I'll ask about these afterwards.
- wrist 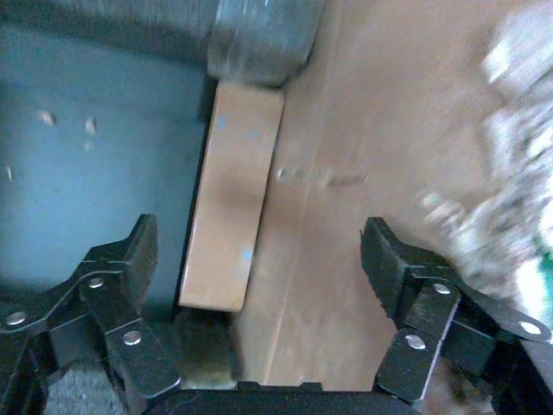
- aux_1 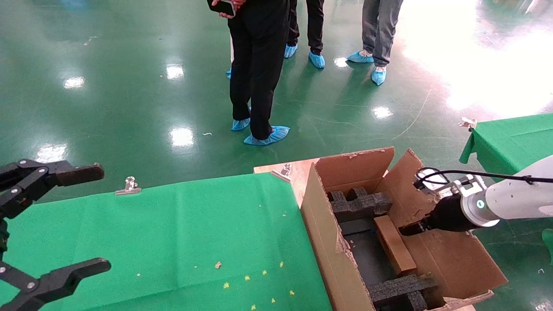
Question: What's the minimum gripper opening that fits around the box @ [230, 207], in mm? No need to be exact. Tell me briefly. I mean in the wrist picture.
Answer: Just about 51 mm.

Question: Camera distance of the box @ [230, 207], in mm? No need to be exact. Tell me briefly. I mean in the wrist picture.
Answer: That's 292 mm.

